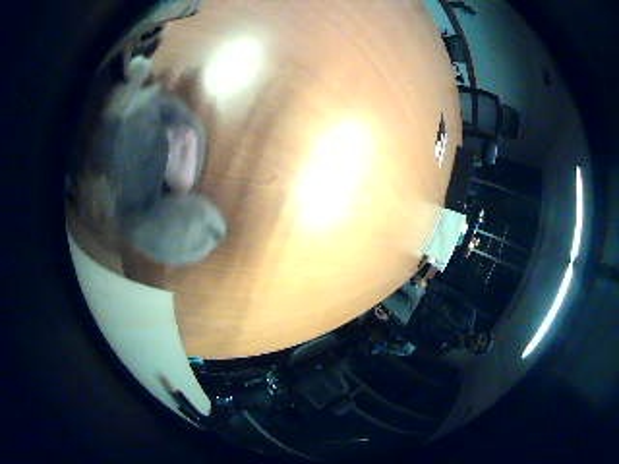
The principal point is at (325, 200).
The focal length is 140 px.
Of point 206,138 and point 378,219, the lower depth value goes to point 206,138.
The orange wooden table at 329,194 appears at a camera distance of 17 cm.
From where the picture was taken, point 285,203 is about 14 cm away.
